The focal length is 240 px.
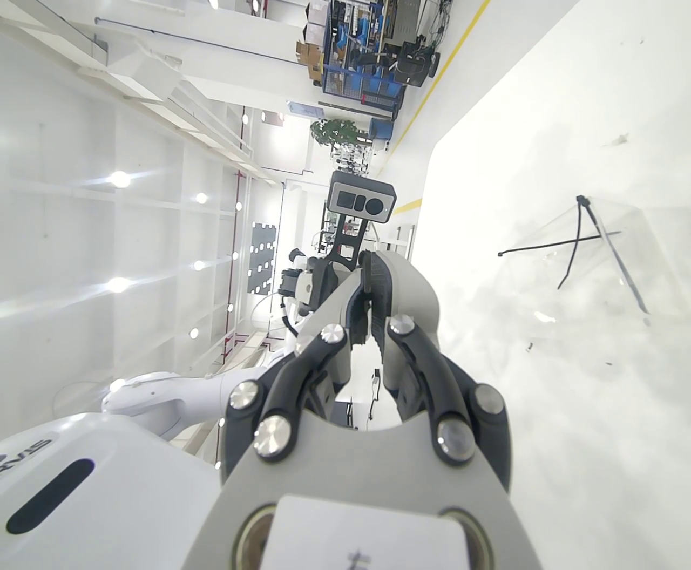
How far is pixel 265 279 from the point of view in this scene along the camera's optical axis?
699.2 cm

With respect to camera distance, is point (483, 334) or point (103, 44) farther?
point (103, 44)

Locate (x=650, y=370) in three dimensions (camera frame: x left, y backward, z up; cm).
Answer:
(-19.2, -16.2, -7.0)

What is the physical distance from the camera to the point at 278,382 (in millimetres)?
71

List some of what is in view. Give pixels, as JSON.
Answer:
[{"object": "clear shallow tray", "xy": [642, 227]}]

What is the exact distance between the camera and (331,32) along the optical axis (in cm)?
378.7

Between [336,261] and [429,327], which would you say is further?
[336,261]

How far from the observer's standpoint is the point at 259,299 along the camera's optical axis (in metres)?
7.01

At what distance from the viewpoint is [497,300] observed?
0.32 metres

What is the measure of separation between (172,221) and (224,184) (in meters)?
1.98

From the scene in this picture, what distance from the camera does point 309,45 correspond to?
3.87 metres

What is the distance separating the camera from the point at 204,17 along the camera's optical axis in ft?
12.24

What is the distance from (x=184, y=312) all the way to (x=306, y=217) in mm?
3655

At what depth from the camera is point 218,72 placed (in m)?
3.95

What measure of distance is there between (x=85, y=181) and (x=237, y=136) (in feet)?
10.64

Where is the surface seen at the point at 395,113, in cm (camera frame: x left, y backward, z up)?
(-57.7, -474.6, 304.3)

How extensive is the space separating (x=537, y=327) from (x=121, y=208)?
5.56 meters

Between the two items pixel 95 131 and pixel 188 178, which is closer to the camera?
pixel 95 131
